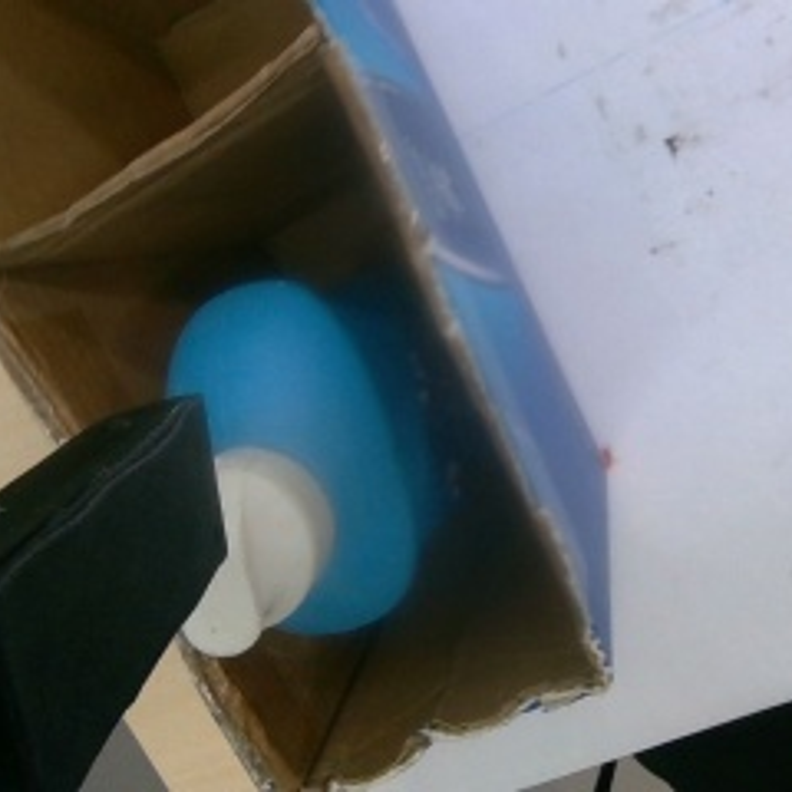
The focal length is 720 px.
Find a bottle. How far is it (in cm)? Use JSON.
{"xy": [301, 361], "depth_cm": 15.4}
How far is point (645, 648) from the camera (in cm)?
33.9
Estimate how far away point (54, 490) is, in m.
0.068
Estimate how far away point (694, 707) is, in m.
0.344
